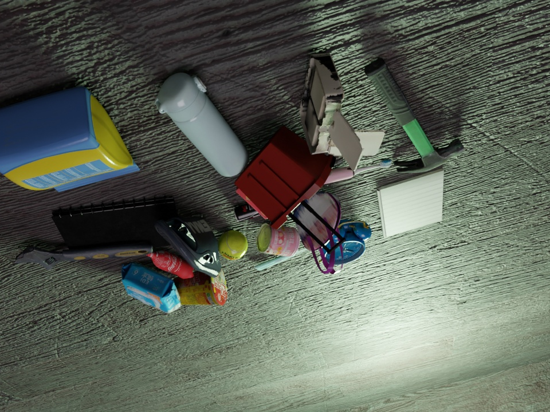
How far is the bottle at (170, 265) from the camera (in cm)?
118.8
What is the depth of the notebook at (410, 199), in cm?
119.3
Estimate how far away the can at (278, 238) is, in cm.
116.1
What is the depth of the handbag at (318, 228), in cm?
107.8
